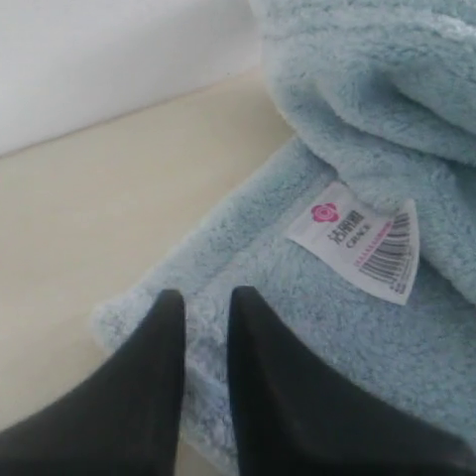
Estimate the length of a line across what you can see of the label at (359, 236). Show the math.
Physical size ~ 3.7 cm
Opposite edges: (299, 217), (418, 256)
Apparent size = sqrt((418 - 299)**2 + (256 - 217)**2) = 125 px
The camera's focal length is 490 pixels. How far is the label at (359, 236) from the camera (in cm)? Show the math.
Depth = focal length * physical size / apparent size = 490 * 3.7 / 125 = 14.5 cm
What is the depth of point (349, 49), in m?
0.128
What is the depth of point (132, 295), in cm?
14.6
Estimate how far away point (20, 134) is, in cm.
19.2
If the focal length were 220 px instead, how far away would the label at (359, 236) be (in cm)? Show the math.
Depth = focal length * physical size / apparent size = 220 * 3.7 / 125 = 6.5 cm
